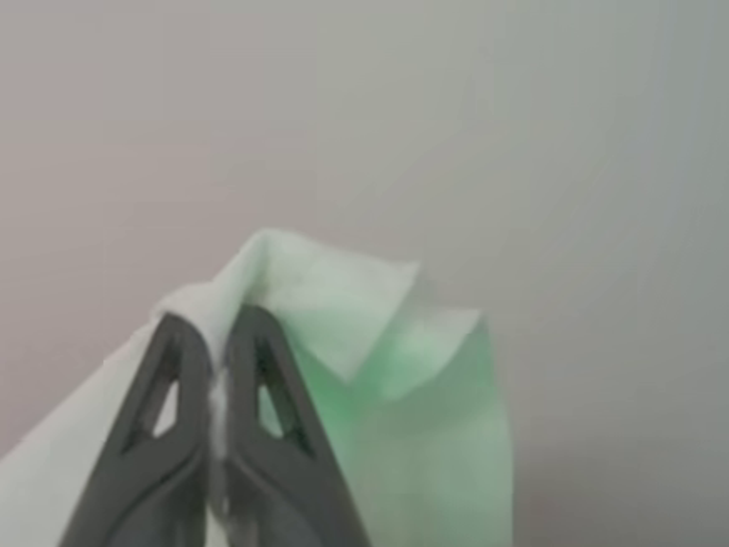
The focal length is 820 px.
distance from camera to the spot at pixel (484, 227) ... 33.3 cm
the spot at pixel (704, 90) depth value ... 30.7 cm
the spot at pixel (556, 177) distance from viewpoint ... 32.3 cm
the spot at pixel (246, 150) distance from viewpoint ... 31.6 cm
